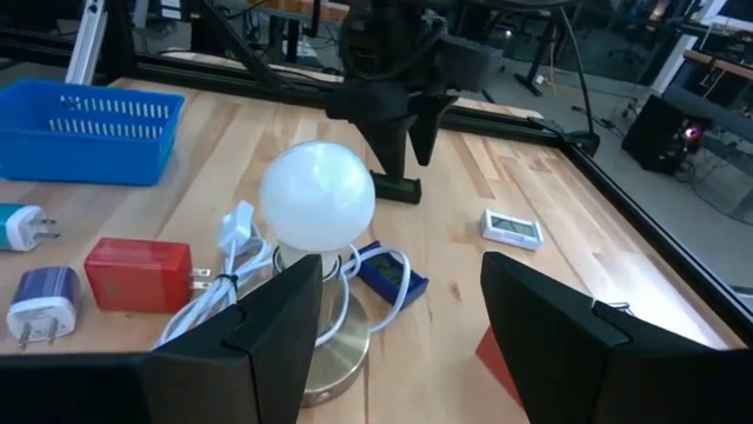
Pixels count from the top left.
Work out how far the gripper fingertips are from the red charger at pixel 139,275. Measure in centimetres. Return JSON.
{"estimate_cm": 21.2}

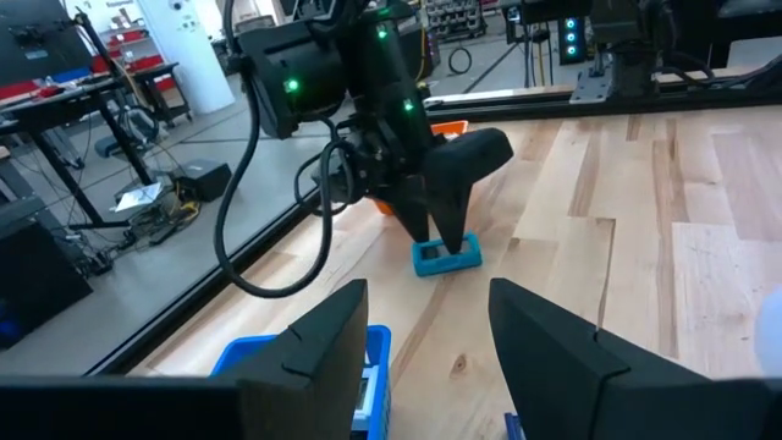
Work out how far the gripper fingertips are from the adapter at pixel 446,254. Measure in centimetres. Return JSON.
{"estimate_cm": 26.2}

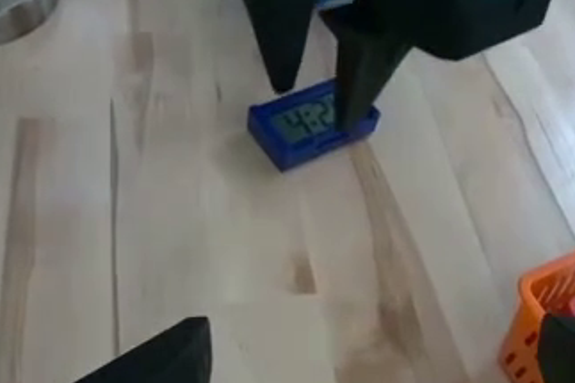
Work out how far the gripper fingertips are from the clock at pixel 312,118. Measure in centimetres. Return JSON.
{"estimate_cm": 21.5}

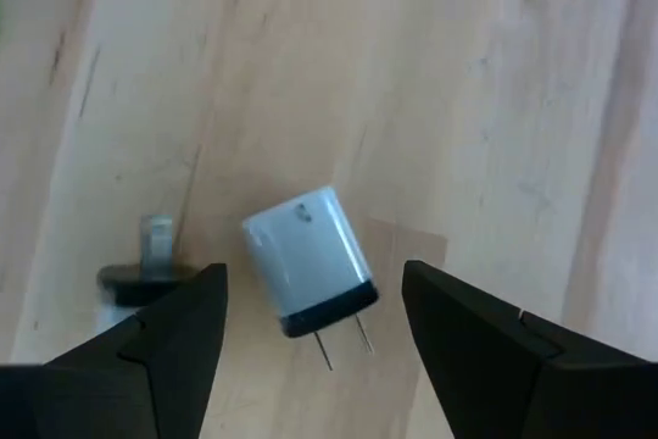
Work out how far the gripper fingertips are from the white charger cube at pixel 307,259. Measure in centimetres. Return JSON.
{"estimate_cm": 0.9}

